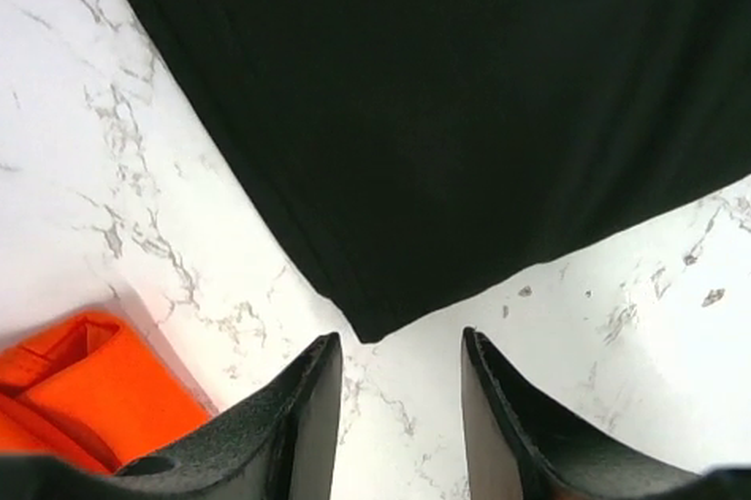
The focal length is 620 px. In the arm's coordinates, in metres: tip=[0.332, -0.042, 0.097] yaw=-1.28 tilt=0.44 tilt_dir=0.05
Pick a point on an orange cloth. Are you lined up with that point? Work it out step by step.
Orange cloth: pixel (81, 393)
Spot straight below the gripper: (374, 219)
Error right in the picture ≈ -0.108 m
Error up in the picture ≈ -0.054 m
Picture right, in the arm's axes = (cos(yaw), sin(yaw)) = (cos(-1.28), sin(-1.28)) = (0.287, -0.958)
Picture up, in the arm's axes = (-sin(yaw), cos(yaw)) = (0.958, 0.287)
Move = error right × picture right + error up × picture up = -0.108 × (0.287, -0.958) + (-0.054) × (0.958, 0.287) = (-0.083, 0.088) m
Target = tip + move = (0.332, -0.042) + (-0.083, 0.088) = (0.249, 0.046) m
Distance to move = √((-0.083)² + 0.088²) = 0.121 m
Lined up (within 0.02 m)? 0.121 ≥ 0.02, so no
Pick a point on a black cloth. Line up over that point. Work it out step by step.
Black cloth: pixel (450, 84)
Spot straight below the gripper: (374, 219)
Error right in the picture ≈ 0.026 m
Error up in the picture ≈ 0.048 m
Picture right, in the arm's axes = (cos(yaw), sin(yaw)) = (cos(-1.28), sin(-1.28)) = (0.287, -0.958)
Picture up, in the arm's axes = (-sin(yaw), cos(yaw)) = (0.958, 0.287)
Move = error right × picture right + error up × picture up = 0.026 × (0.287, -0.958) + 0.048 × (0.958, 0.287) = (0.053, -0.011) m
Target = tip + move = (0.332, -0.042) + (0.053, -0.011) = (0.385, -0.053) m
Distance to move = √(0.053² + (-0.011)²) = 0.054 m
Already lined up (within 0.02 m)? 0.054 ≥ 0.02, so no
